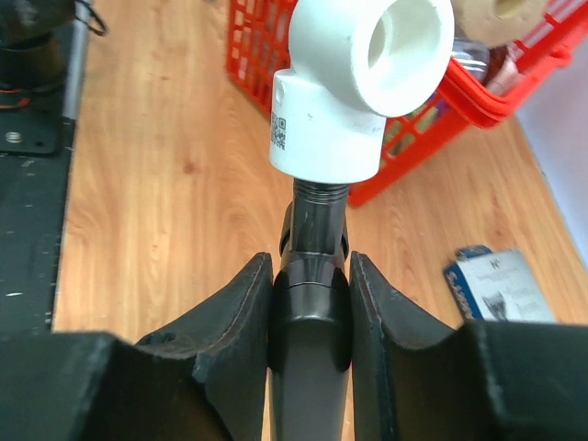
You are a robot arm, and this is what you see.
Which one is closer to the lens, the surface at [505, 182] or the dark grey faucet tube at [313, 317], in this image?
A) the dark grey faucet tube at [313, 317] B) the surface at [505, 182]
=> A)
What's the camera depth reading for the white plastic elbow fitting at [356, 83]?
A) 3.3 centimeters B) 16.9 centimeters C) 9.8 centimeters D) 5.6 centimeters
=> C)
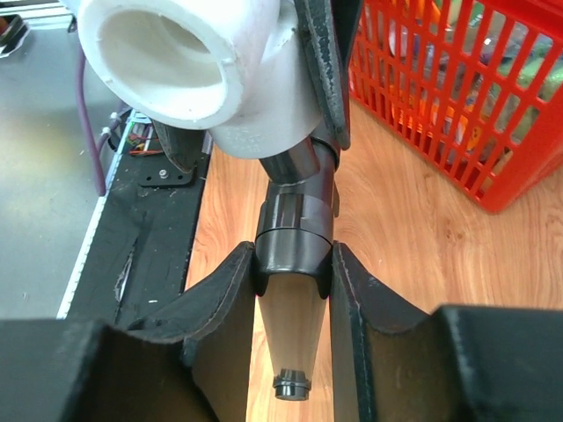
Which one is closer to the lens, the white fitting at [186, 70] or the surface at [3, 79], in this image?
A) the surface at [3, 79] B) the white fitting at [186, 70]
=> B)
What's the camera depth reading for the surface at [224, 97]?
A) 8.1 centimeters B) 25.4 centimeters C) 14.4 centimeters
=> A)
